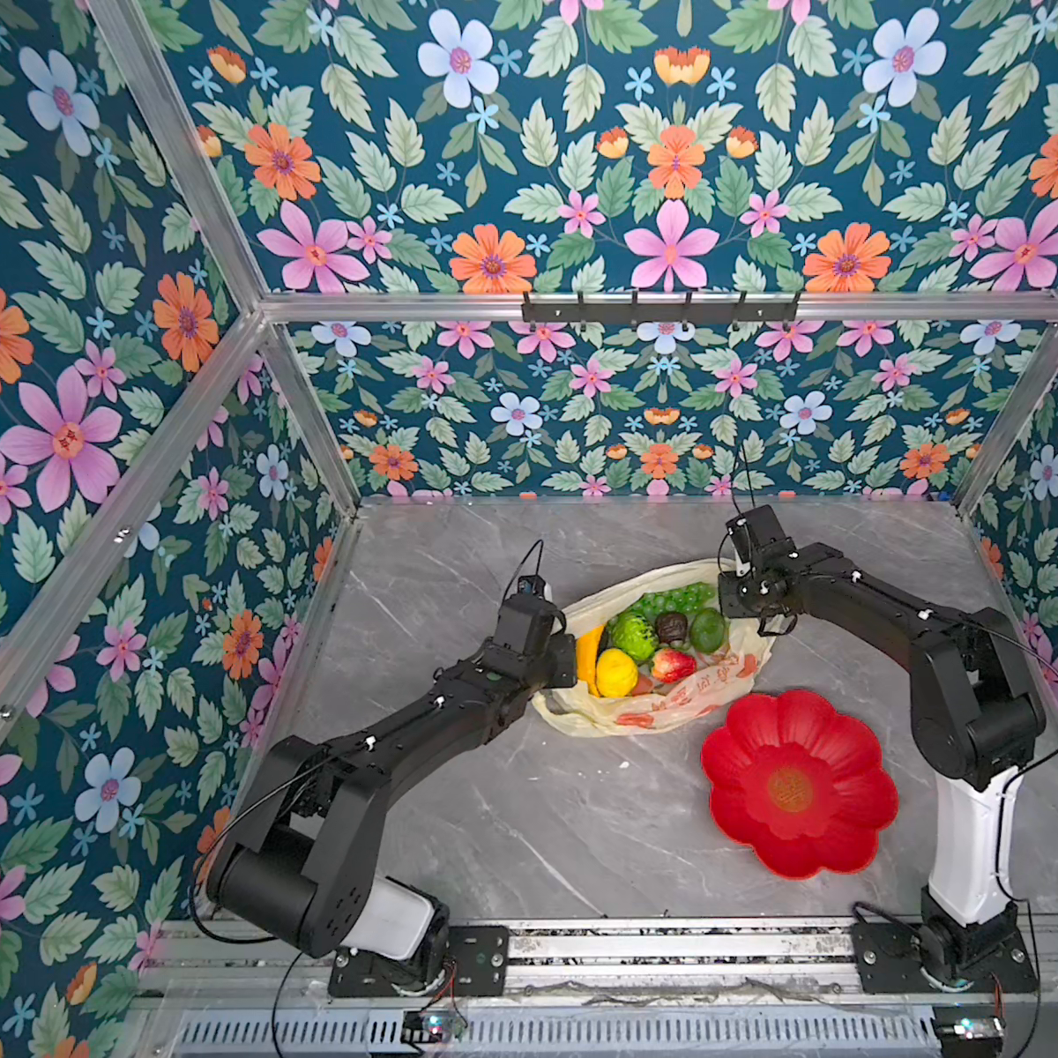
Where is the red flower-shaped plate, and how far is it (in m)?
(800, 782), 0.891 m
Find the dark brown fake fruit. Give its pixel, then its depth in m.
(673, 628), 0.997 m
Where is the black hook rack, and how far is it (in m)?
(581, 312), 0.935 m
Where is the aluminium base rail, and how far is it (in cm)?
(577, 991), 73.8 cm
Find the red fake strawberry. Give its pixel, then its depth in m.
(670, 665), 0.963 m
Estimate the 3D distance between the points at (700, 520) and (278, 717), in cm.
78.0
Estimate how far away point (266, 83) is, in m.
0.745
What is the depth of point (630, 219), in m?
0.863
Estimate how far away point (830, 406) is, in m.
1.118
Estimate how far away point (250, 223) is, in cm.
87.3
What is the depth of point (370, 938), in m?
0.571
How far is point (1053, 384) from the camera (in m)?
1.029
